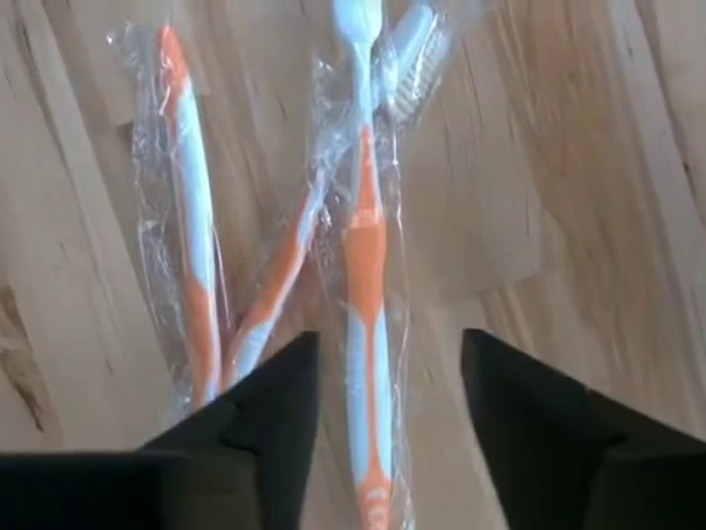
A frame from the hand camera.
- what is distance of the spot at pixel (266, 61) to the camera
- 15.0 centimeters
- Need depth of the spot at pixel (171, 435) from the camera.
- 6.1 centimeters
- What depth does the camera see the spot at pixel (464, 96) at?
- 14.7 centimeters
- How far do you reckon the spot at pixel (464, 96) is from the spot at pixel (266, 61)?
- 6.3 centimeters
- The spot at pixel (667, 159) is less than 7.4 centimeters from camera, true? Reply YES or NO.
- NO
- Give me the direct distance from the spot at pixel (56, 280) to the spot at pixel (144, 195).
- 4.3 centimeters
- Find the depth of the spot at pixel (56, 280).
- 15.9 centimeters
